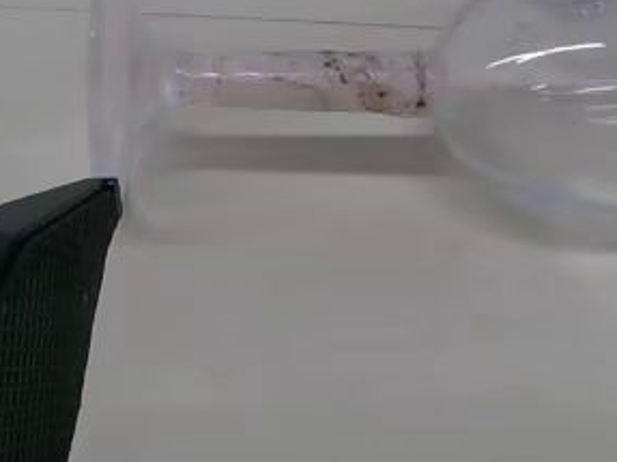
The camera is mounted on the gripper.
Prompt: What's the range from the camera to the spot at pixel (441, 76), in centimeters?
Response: 23.2 cm

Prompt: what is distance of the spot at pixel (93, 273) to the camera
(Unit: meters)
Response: 0.096 m

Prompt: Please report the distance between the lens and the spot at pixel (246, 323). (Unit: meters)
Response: 0.219 m

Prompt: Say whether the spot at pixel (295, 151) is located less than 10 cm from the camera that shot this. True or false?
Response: False

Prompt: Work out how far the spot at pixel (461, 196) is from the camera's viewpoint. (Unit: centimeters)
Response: 25.5 cm

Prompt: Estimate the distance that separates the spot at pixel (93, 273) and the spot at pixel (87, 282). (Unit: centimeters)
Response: 0.3 cm

